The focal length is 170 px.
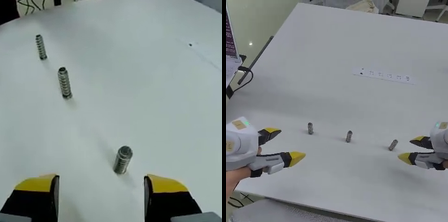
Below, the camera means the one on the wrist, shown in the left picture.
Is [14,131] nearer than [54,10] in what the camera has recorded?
Yes

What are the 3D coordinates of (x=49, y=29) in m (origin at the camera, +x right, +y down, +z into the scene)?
(-0.176, -0.235, 0.436)

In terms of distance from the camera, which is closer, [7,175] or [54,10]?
[7,175]

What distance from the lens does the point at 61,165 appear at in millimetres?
210

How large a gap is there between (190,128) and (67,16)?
497 millimetres

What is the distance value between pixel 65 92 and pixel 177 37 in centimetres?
36.0

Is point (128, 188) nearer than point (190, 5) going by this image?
Yes

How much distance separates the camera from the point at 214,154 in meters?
0.227

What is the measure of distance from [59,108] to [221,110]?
0.296 m

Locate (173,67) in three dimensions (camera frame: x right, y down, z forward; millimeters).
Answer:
(136, -91, 346)

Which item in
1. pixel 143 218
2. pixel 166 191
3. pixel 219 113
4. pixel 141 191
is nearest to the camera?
pixel 166 191

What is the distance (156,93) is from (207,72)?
16.3cm

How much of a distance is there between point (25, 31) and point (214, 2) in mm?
1147

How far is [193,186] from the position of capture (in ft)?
0.650

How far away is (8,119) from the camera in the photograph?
24.7cm

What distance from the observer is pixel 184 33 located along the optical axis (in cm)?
46.4

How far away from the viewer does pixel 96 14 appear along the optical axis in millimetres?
513

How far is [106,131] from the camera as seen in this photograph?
246 millimetres

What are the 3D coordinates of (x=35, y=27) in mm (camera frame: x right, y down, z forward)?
(-231, -259, 451)

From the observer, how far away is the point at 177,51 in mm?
388

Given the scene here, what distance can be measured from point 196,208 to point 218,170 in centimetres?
19.0

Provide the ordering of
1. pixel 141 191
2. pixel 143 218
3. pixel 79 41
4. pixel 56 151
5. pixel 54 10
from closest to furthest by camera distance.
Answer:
pixel 143 218 < pixel 141 191 < pixel 56 151 < pixel 79 41 < pixel 54 10

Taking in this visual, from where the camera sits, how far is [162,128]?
0.833 feet
